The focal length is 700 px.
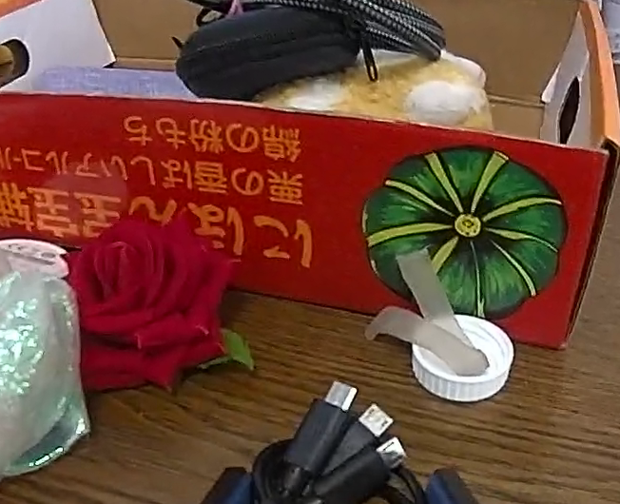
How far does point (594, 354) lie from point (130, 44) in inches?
14.72

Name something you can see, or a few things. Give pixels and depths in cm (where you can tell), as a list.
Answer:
- purple cloth [112, 81]
- white cap [464, 361]: 19.9 cm
- yellow plush toy [397, 95]: 26.3 cm
- black pouch [283, 62]: 26.0 cm
- red cardboard box [245, 214]: 22.5 cm

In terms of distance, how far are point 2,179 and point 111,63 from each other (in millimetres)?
245

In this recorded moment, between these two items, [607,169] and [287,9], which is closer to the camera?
[607,169]

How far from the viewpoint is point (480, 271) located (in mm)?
208

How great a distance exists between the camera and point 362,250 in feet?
0.71

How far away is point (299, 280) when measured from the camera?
0.764 ft

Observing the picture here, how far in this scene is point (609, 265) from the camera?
0.850 feet

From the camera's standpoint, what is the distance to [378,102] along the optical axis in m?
0.26

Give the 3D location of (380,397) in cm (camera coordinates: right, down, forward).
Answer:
(2.1, 4.2, 20.2)

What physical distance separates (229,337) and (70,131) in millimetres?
90

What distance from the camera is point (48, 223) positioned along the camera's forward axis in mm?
256

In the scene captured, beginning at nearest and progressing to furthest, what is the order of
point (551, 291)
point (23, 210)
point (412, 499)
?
point (412, 499) < point (551, 291) < point (23, 210)

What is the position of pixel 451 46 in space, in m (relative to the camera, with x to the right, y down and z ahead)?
(0.081, -0.121, 0.397)

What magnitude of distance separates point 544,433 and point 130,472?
11.5 cm

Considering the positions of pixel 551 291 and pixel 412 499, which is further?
pixel 551 291

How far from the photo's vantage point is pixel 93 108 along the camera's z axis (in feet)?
0.72

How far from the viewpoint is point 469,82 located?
10.42 inches
